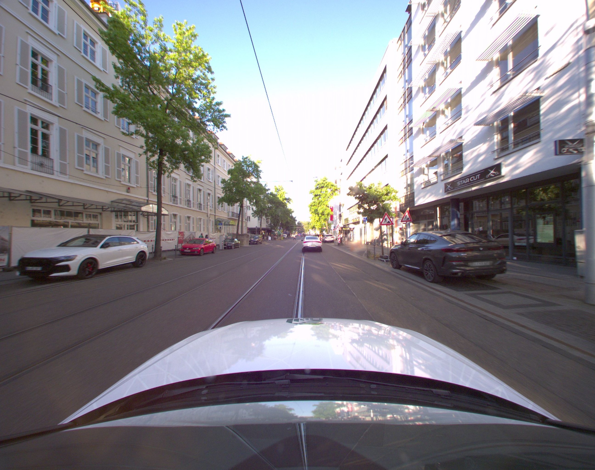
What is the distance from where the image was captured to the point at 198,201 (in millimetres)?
30120

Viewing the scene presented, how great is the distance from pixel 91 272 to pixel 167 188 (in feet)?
53.4

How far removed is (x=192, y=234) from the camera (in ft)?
86.2

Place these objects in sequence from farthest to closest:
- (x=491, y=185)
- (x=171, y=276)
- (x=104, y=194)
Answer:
(x=104, y=194), (x=491, y=185), (x=171, y=276)

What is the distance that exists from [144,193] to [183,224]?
22.2 feet

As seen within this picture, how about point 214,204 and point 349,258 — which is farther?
point 214,204

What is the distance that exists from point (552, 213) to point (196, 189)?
34.2 meters

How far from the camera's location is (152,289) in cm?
648

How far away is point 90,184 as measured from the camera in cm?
1457

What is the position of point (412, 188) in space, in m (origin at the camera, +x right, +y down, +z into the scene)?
(10.70, -4.35, 21.55)

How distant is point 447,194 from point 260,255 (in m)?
13.2

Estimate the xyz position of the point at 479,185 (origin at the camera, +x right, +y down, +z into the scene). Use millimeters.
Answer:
(8973, -2403, 11235)

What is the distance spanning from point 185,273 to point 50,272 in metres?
4.34

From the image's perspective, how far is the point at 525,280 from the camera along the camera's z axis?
22.1ft

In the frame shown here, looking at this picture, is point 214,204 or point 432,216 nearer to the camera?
point 432,216

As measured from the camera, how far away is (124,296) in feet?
19.0

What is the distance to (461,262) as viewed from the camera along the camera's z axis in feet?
21.2

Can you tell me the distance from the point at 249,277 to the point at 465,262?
6.90 meters

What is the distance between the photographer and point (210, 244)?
67.6ft

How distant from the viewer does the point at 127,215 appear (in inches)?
708

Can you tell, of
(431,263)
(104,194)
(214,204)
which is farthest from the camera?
(214,204)

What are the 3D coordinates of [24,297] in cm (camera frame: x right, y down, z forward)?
(-741, 168, 596)

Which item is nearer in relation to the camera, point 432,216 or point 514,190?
point 514,190
